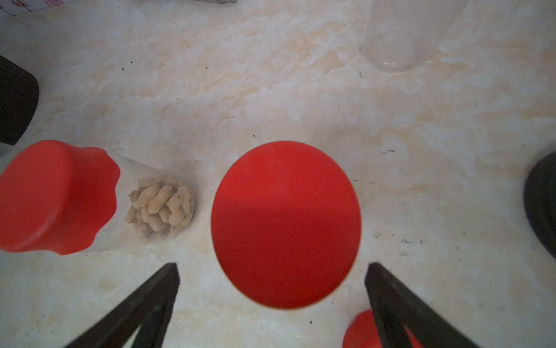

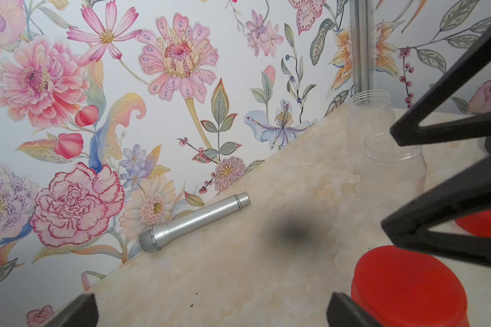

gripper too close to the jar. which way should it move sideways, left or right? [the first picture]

right

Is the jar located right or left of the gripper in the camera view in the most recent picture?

right

